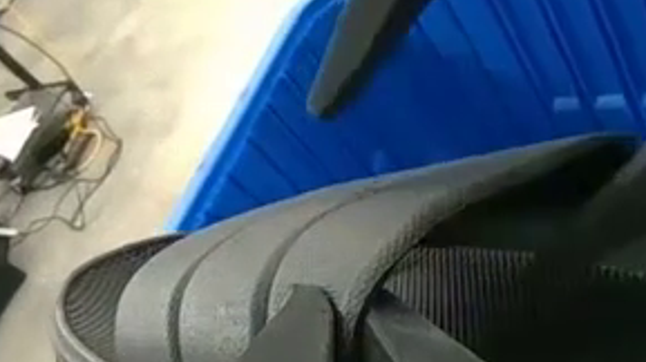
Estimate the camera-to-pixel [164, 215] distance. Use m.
2.4 metres.
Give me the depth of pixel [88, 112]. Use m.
3.1 metres.
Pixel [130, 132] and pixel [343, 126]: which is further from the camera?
Pixel [130, 132].
